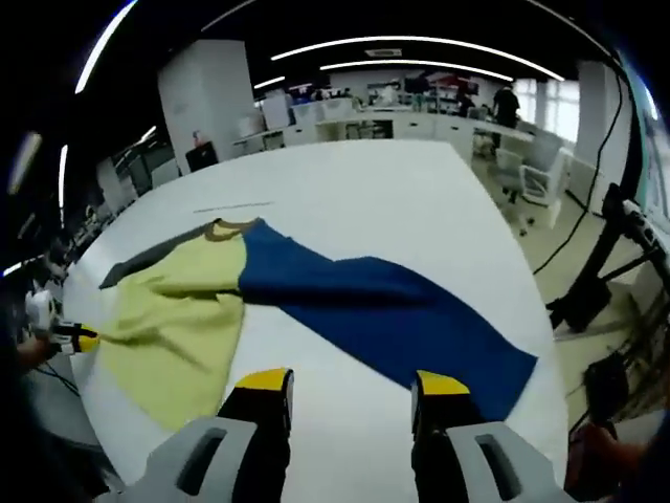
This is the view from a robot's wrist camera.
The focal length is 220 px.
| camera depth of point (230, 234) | 35.4 centimetres |
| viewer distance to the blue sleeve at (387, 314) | 20.6 centimetres |
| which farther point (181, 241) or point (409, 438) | point (181, 241) |
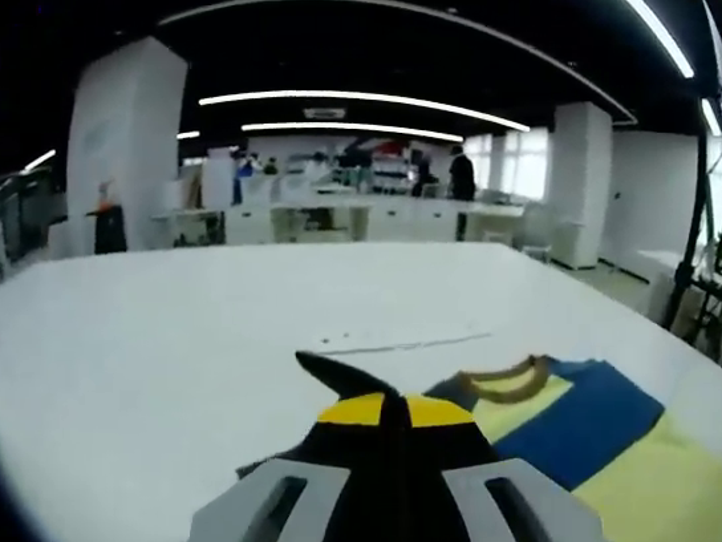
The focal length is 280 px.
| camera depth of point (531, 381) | 28.1 centimetres |
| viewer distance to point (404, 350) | 37.5 centimetres |
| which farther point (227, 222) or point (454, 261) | point (227, 222) |
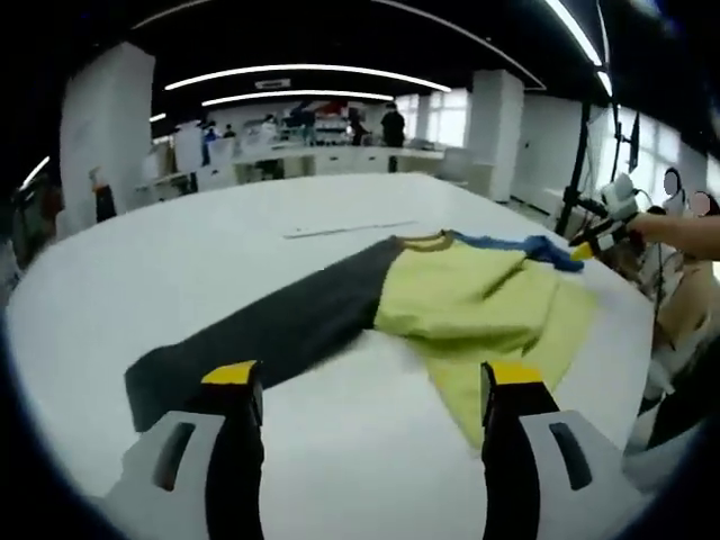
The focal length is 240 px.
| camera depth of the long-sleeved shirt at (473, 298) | 28.9 centimetres |
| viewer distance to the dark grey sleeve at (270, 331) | 22.7 centimetres |
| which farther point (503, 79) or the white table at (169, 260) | point (503, 79) |
